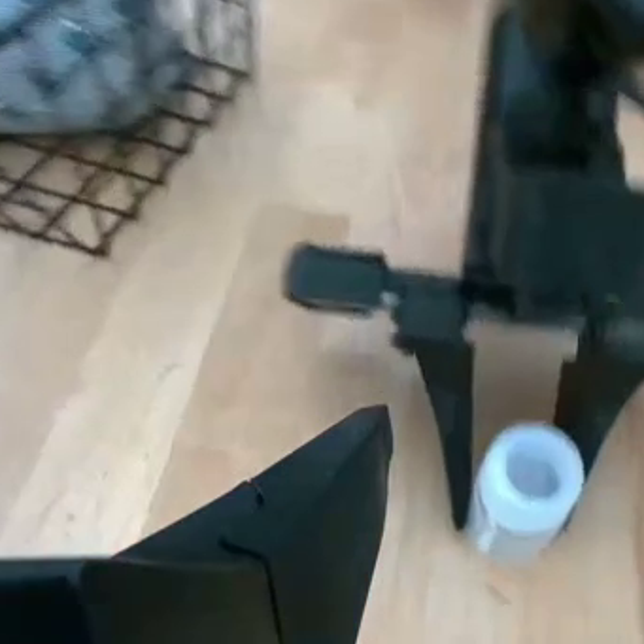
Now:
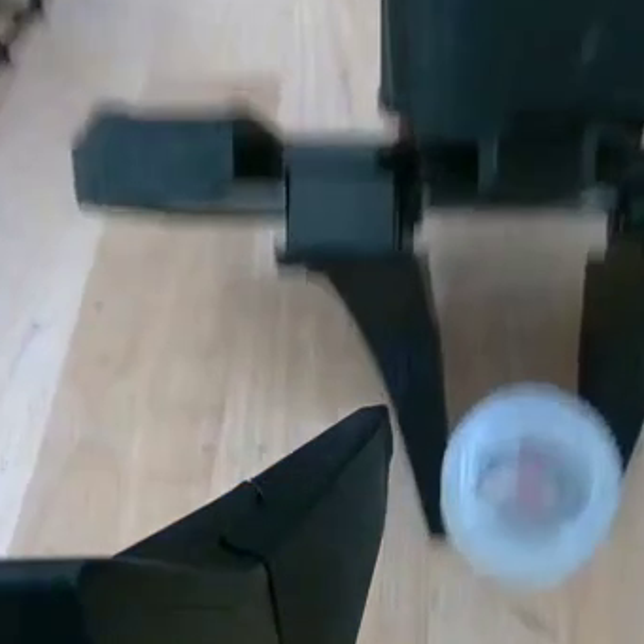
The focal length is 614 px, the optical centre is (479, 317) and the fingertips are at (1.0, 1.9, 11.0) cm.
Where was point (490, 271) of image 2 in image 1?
[498, 361]
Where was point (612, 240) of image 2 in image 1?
[581, 347]
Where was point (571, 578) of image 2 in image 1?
[526, 570]
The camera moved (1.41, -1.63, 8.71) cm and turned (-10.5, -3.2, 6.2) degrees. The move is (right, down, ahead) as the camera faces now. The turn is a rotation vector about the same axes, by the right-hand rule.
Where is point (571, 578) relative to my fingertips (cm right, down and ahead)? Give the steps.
In image 1: (526, 570)
Lens distortion: small
With the camera's turn undone = (526, 570) rotated by (10.5, 3.2, -6.2) degrees = (577, 440)
Parallax in y = 440 - 578 = -138 px
Pixels from centre = 440 - 317 = 123 px
Depth = (focal length · move down - pixels from centre · move ahead) / parallax = (614 · (-1.63) - 123 · 8.71) / (-138) = (-1000.82 - 1071.33) / (-138) = -2072.15 / (-138) = 15.0 cm
Right of the camera = (x - centre x) · depth / focal length = (571 - 479) · 15.0 / 614 = 2.2 cm
Down from the camera = (y - centre y) · depth / focal length = (578 - 317) · 15.0 / 614 = 6.4 cm
Offset = (right, down, depth) - fingertips = (2.2, 6.4, 15.0) - (1.0, 1.9, 11.0) = (1.2, 4.5, 4.0) cm
Between the fingers? no
